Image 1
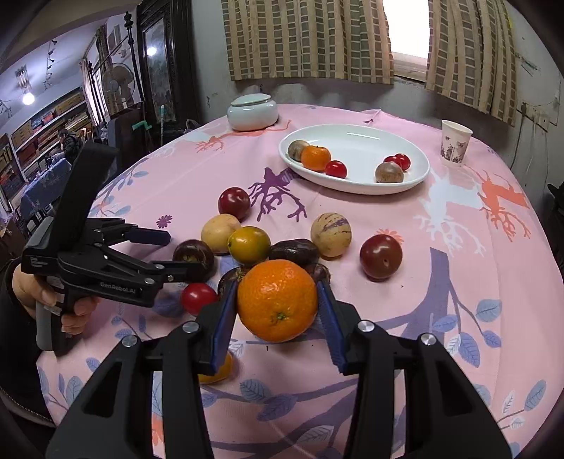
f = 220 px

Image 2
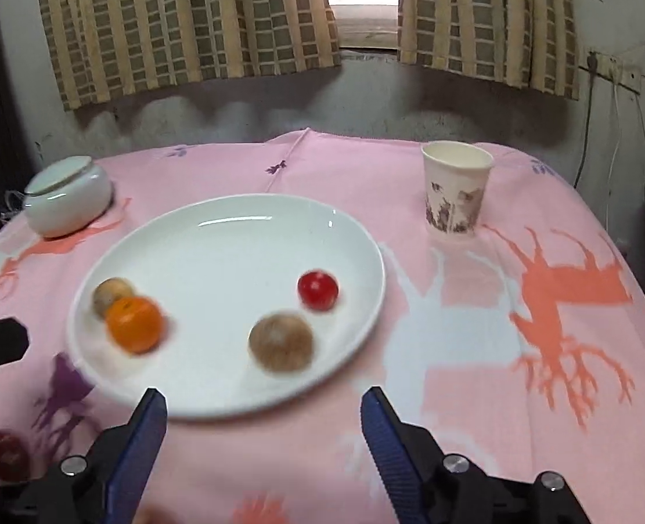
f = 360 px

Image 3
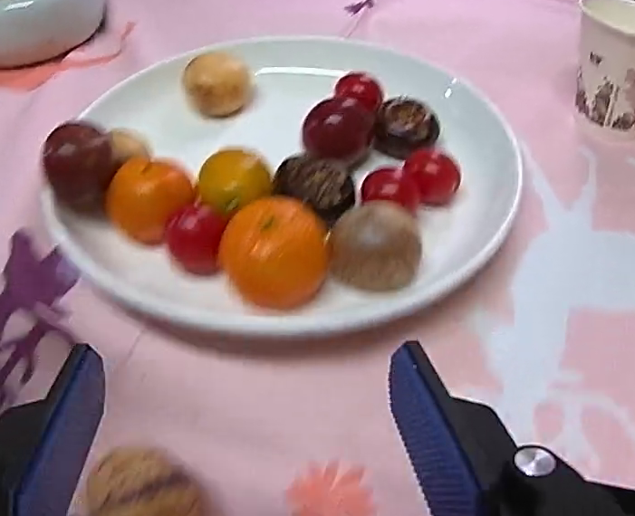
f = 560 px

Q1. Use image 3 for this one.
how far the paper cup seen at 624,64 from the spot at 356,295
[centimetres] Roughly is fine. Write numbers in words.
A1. twenty-three centimetres

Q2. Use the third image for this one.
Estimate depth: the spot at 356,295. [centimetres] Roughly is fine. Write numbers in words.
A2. twenty-four centimetres

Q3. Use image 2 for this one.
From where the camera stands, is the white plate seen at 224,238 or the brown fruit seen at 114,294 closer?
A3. the brown fruit

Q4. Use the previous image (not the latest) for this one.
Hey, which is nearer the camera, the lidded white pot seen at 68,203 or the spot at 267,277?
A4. the spot at 267,277

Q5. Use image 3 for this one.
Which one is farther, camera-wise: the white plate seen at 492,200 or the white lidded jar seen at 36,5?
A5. the white lidded jar

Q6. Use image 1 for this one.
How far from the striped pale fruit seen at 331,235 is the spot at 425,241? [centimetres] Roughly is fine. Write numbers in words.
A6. twelve centimetres

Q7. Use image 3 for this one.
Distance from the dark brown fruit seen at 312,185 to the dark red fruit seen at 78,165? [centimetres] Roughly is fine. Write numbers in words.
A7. eleven centimetres

